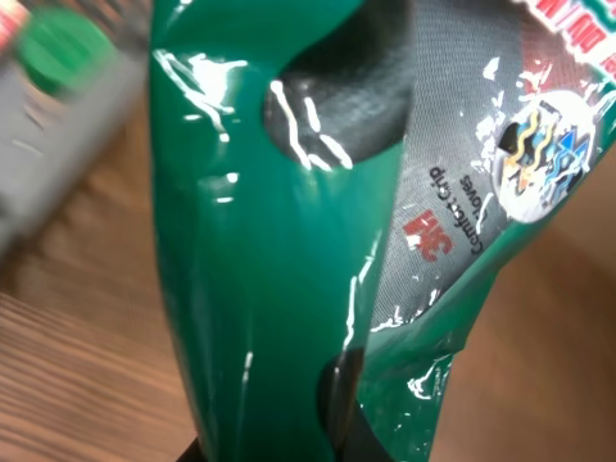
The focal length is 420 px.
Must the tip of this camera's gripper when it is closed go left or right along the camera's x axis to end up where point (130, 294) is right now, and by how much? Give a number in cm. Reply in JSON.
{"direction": "left", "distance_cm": 16.8}

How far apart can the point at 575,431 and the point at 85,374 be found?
2.667 ft

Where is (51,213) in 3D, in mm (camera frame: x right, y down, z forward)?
(-239, -16, 376)

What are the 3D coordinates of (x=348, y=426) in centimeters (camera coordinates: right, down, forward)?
(0.6, 3.2, 6.8)

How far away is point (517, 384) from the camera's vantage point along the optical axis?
0.695m

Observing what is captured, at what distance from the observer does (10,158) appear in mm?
337

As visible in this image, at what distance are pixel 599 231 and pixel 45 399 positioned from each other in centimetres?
97.5

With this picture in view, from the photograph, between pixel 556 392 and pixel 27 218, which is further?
pixel 556 392

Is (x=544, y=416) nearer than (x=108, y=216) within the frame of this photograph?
No

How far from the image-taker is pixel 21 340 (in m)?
0.341

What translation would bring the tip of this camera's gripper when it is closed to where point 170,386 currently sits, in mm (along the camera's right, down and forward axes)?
(-130, 118, 303)

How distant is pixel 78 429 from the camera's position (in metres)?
0.349

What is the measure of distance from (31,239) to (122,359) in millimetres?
137

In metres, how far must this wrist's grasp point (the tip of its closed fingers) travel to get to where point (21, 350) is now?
0.347

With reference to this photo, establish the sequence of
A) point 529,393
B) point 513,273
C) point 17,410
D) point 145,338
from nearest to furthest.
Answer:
1. point 17,410
2. point 145,338
3. point 529,393
4. point 513,273

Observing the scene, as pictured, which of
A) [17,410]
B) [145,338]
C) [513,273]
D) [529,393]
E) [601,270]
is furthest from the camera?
[601,270]

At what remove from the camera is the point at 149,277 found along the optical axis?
0.411 meters

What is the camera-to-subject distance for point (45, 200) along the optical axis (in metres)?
0.353

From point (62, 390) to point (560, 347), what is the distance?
32.15 inches

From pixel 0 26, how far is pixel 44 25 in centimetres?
7.8

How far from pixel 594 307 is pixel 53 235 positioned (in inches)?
39.43

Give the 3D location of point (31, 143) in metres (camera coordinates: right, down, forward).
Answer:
(-0.239, -0.076, 0.348)

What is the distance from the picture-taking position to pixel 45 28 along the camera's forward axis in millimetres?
308

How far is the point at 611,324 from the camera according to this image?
3.023ft

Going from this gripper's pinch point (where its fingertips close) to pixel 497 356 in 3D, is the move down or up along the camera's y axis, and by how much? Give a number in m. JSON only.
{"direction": "down", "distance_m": 0.168}

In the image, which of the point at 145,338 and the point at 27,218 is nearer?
the point at 27,218

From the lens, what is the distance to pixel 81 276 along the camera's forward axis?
0.377 metres
